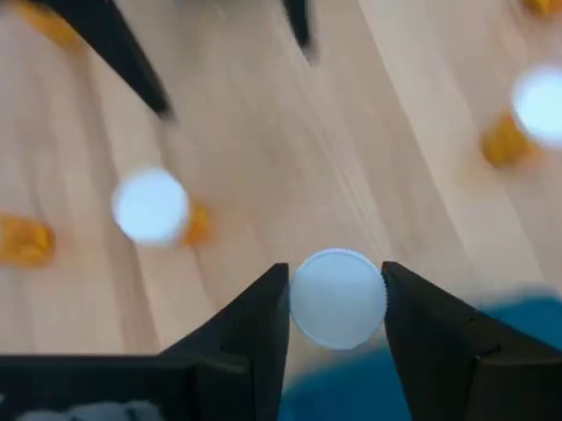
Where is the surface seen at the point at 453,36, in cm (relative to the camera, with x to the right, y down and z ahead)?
(14.0, -14.1, 30.1)

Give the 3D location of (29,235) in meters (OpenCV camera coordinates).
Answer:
(-0.188, 0.019, 0.291)

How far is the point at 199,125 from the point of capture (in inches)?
12.40

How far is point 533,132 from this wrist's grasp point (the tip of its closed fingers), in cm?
18.3

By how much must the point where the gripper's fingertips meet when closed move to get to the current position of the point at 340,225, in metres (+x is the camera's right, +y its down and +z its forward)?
(0.030, -0.008, 0.176)

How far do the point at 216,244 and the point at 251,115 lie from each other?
0.108 m

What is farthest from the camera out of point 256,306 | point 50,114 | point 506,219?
point 50,114

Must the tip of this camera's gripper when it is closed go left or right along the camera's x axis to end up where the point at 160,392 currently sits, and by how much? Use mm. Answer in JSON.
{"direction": "left", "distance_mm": 27}

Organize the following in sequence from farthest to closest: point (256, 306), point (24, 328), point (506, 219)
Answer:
1. point (24, 328)
2. point (506, 219)
3. point (256, 306)

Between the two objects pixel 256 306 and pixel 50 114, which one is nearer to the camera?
pixel 256 306

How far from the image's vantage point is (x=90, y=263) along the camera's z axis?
30.4 cm

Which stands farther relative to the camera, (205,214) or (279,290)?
(205,214)

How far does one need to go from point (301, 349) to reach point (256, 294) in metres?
0.206

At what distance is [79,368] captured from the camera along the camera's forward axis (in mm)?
36

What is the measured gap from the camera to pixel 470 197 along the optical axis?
0.906 ft

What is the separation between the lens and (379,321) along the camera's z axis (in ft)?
0.315

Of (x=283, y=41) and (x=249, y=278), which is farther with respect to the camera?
(x=283, y=41)

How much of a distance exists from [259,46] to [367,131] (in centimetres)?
11.8

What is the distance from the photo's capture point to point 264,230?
29.2cm

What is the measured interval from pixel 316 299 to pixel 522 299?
166mm

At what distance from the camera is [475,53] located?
0.296 metres

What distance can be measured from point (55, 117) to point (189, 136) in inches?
4.80

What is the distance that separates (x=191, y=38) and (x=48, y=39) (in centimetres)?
13.3

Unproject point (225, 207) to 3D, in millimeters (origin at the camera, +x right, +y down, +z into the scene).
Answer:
(-43, -2, 299)

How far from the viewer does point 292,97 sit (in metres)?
0.309

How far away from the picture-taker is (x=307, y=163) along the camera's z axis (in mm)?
297

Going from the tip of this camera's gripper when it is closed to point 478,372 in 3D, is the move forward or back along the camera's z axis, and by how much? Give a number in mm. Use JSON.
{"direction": "back", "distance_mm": 52}
